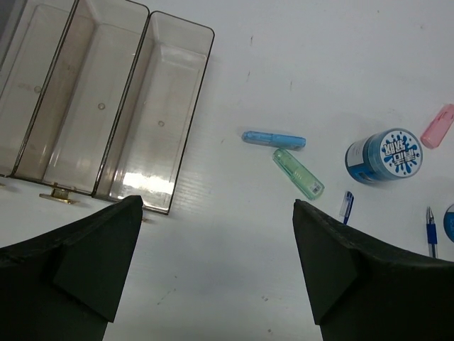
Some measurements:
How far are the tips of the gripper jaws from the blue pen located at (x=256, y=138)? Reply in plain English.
Straight-line range from the fingertips to the blue pen located at (x=256, y=138): 23.0 centimetres.
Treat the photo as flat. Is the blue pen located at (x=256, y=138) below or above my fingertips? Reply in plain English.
The blue pen located at (x=256, y=138) appears above the fingertips in the photo.
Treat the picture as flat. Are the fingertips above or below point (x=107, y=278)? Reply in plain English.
In the picture, the fingertips are above point (x=107, y=278).
